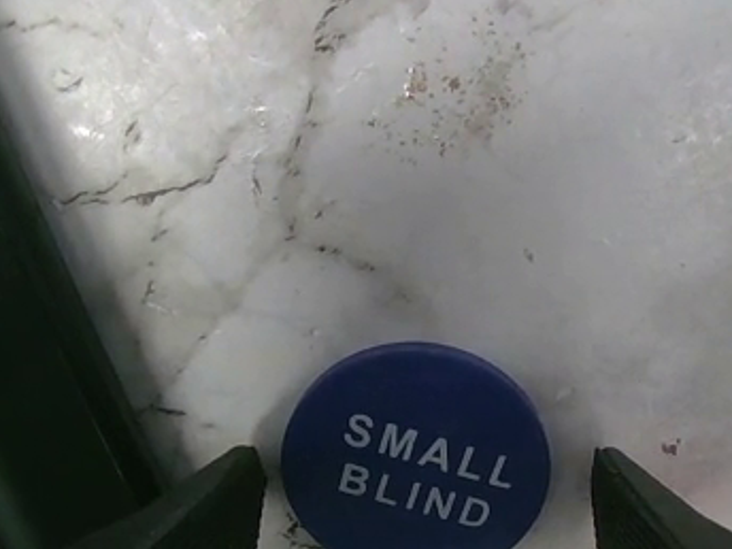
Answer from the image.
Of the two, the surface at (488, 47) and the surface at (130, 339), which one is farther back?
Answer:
The surface at (130, 339).
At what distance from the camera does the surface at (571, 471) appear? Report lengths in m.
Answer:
0.15 metres.
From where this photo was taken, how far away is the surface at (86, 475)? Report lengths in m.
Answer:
0.14 metres.
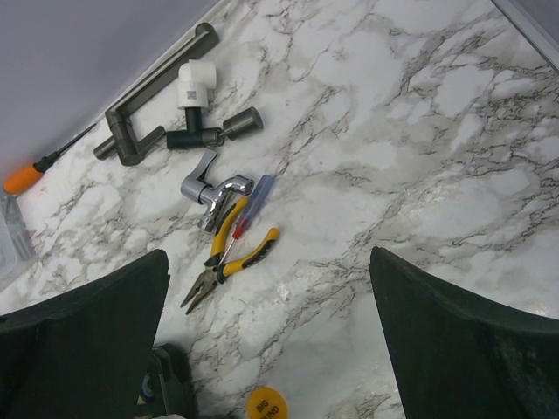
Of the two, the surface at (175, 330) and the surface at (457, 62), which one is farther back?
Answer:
The surface at (175, 330).
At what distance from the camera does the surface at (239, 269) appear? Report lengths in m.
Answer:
0.40 metres.
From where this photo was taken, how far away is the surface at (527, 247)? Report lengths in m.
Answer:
0.31 metres.
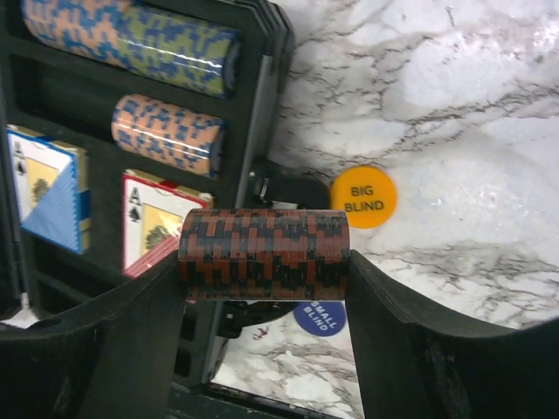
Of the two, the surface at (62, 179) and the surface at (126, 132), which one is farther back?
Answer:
The surface at (62, 179).
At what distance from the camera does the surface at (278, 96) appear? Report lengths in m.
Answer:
0.23 metres.
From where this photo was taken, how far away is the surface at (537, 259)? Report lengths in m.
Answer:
0.24 metres.
